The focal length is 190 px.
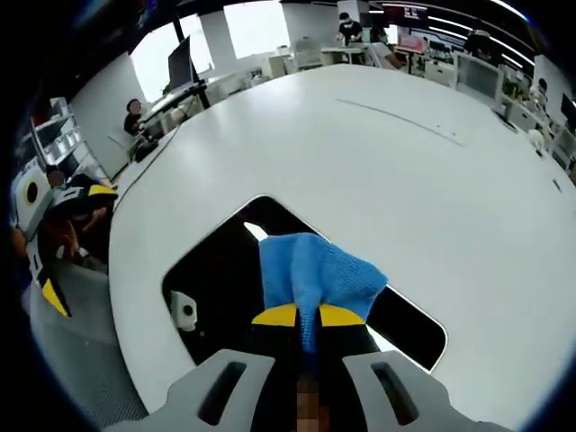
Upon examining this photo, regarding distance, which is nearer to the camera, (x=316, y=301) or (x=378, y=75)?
(x=316, y=301)

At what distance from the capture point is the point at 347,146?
0.25m

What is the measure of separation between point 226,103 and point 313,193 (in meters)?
0.58

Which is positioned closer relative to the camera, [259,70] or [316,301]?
[316,301]

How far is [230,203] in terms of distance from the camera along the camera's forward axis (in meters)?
0.21

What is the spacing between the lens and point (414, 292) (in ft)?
0.41

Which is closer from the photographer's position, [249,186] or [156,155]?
[249,186]

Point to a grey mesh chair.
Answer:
(72, 360)

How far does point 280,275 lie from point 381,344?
0.287 ft

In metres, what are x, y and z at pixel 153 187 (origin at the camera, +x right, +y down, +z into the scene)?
(-0.291, -0.065, 0.290)

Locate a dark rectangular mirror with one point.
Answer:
(216, 279)

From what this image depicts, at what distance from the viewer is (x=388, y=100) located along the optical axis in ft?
1.16

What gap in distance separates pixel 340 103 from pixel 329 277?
384 millimetres

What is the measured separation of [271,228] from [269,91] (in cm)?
56.4

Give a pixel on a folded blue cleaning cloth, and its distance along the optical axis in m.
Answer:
(311, 270), 0.117 m

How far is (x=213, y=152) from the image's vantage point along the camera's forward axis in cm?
30.8

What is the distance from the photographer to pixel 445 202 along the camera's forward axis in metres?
0.17

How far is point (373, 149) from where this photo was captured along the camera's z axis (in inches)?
9.22

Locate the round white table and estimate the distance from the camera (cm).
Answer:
(378,153), 22.8 cm

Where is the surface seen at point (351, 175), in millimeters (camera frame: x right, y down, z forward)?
(59, -51, 209)

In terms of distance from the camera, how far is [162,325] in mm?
133
